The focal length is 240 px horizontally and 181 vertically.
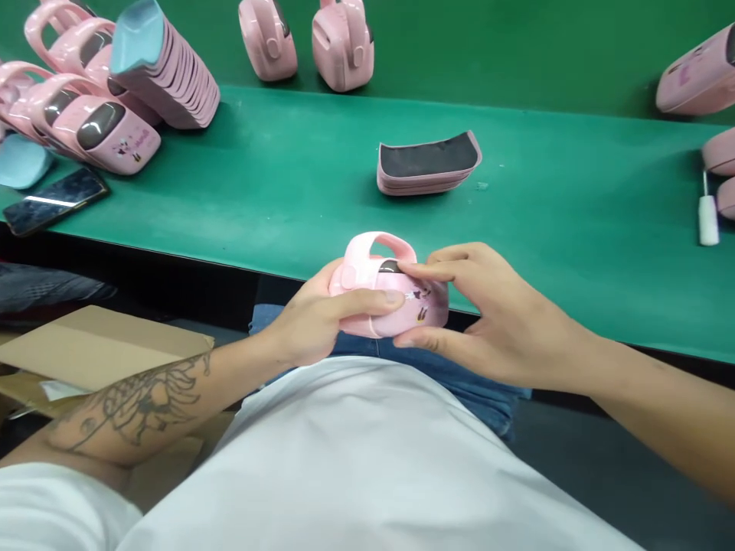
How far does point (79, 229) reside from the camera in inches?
11.44

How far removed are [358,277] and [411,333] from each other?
2.59 inches

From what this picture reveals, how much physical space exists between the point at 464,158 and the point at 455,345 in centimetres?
27.5

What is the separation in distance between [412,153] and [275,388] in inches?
17.74

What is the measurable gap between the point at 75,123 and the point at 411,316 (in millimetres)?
481

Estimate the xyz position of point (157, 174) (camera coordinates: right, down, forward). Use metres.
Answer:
(-0.325, -0.210, 0.320)

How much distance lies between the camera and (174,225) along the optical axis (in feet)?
1.007

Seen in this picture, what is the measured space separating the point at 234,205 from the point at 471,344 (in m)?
0.358

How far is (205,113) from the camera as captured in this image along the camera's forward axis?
1.054 feet

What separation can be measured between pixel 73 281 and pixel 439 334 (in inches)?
37.02

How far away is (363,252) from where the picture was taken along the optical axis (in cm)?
19.9

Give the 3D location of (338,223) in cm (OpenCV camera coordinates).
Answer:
(-4.2, -9.4, 33.1)

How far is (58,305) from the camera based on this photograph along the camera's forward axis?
1.753 feet

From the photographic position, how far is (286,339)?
0.165m

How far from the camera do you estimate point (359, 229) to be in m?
0.331

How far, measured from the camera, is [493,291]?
162 millimetres

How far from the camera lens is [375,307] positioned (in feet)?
0.538

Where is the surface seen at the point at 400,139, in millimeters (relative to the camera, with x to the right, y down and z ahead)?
(44, -253, 357)
